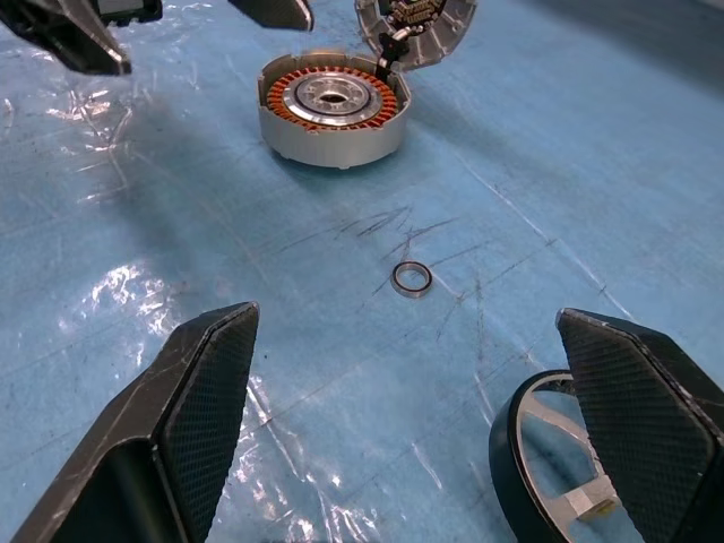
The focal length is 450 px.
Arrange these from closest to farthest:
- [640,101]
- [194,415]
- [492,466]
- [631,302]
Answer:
1. [194,415]
2. [492,466]
3. [631,302]
4. [640,101]

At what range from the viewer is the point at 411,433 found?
0.560ft

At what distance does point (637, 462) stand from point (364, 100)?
0.240m

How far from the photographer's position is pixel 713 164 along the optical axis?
0.299 meters

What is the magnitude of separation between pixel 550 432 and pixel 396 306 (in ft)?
0.268

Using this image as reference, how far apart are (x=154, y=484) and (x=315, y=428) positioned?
4.47 inches

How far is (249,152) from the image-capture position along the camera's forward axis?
270mm

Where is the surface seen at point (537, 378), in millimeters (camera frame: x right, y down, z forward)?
(67, 39, 163)

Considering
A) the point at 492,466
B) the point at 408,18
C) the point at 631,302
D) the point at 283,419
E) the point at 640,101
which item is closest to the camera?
the point at 492,466

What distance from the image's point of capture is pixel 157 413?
62 mm

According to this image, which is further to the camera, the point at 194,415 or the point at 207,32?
the point at 207,32

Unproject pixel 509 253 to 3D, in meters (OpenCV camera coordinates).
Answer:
(0.080, -0.009, 0.233)

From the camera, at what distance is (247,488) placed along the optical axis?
15.5 cm

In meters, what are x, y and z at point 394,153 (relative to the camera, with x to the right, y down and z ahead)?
(0.024, -0.074, 0.279)

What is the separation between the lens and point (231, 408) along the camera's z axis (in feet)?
0.273

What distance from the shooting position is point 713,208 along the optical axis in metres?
0.269

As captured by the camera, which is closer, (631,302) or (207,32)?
(631,302)

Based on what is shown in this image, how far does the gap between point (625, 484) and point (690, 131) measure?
1.132ft

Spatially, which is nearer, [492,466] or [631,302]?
[492,466]

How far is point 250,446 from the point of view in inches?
6.44

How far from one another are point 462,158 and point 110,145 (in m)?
0.214

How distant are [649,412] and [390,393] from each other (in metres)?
0.117

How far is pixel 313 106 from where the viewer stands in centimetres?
25.9
